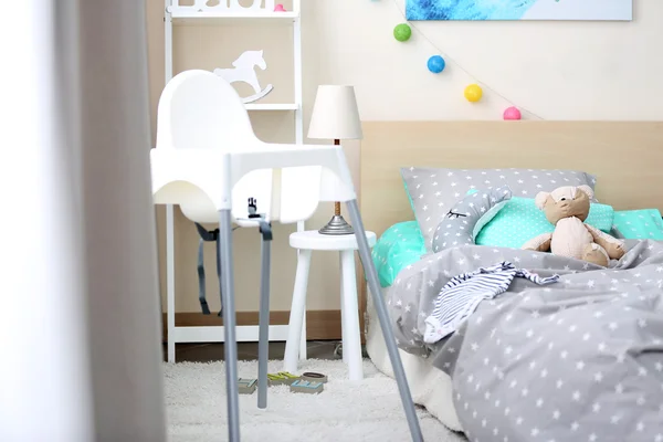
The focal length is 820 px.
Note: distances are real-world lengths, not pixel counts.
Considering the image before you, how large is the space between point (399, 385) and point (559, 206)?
1016mm

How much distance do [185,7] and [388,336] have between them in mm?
1727

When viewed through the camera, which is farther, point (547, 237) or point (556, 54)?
point (556, 54)

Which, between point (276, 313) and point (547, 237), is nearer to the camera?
point (547, 237)

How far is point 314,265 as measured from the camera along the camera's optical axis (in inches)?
129

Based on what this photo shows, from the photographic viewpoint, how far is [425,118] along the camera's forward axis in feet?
10.6

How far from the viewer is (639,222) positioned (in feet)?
9.21

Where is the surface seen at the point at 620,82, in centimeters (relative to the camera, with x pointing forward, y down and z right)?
(327, -55, 115)

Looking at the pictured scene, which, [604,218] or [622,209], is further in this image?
[622,209]

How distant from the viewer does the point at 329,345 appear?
125 inches

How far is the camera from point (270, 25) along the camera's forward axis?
10.3 ft

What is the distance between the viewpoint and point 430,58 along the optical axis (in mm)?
3188

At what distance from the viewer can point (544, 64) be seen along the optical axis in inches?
128

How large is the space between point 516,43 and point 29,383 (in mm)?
3022

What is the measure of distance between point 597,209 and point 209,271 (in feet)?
4.83

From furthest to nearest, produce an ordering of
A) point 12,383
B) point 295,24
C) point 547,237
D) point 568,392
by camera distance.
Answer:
point 295,24 → point 547,237 → point 568,392 → point 12,383

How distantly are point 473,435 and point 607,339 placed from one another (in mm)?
368

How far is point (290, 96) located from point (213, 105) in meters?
1.33

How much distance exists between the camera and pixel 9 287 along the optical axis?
0.45 m

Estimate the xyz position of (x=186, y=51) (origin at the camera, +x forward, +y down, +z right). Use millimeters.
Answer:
(3154, -650, -557)

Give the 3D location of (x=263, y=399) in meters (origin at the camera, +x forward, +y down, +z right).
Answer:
(2.26, 0.49, -0.19)

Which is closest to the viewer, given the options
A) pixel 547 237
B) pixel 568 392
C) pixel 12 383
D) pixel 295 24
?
pixel 12 383

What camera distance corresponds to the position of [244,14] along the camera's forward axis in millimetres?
2951
